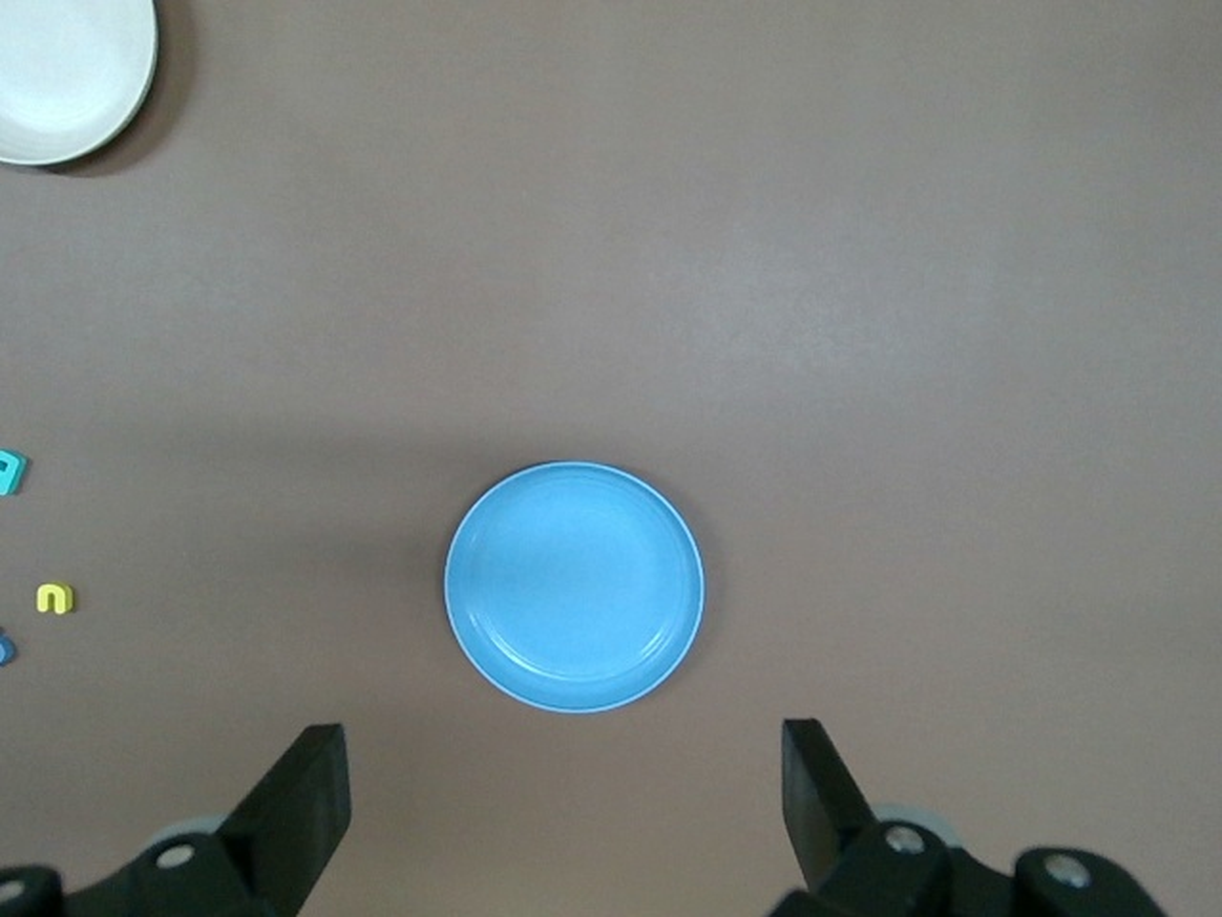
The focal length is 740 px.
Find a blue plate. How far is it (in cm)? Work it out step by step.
Pixel: (575, 577)
Opposite edges: (445, 587), (703, 587)
Apparent size = 703 - 445 = 258 px
Physical size ≈ 19.7 cm
Distance = focal length × physical size / apparent size = 740 × 19.7 / 258 = 56.5 cm
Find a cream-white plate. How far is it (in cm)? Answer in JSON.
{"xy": [79, 58], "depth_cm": 54.5}
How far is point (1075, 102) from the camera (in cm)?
52.7
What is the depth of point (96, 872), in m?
0.635
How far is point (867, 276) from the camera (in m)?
0.548
